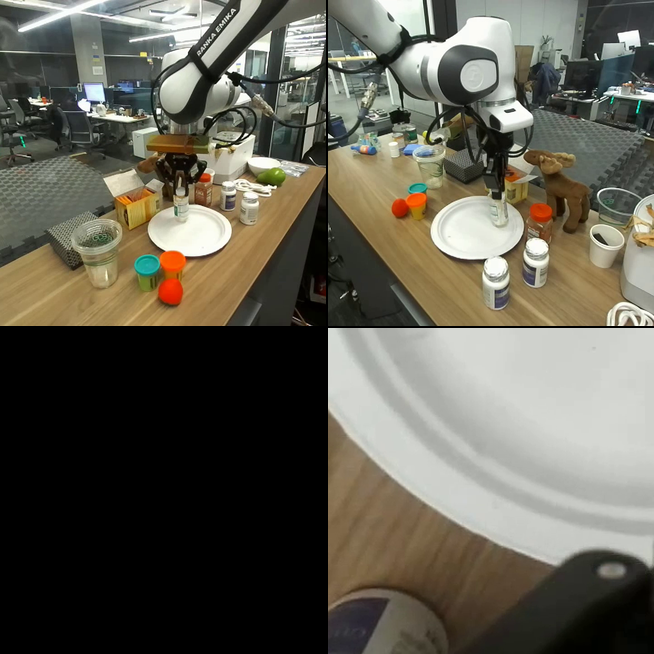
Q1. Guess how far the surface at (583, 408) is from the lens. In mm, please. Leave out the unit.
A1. 254

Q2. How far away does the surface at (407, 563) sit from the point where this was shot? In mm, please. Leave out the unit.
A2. 296

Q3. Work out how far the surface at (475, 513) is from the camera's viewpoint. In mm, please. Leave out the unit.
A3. 257

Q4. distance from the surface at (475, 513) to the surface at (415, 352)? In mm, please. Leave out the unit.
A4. 51

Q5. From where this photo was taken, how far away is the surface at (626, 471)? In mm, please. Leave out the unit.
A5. 255

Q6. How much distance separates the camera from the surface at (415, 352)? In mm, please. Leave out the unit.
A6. 244

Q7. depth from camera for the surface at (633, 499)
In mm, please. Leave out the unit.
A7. 252

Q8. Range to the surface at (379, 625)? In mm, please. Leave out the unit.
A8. 281

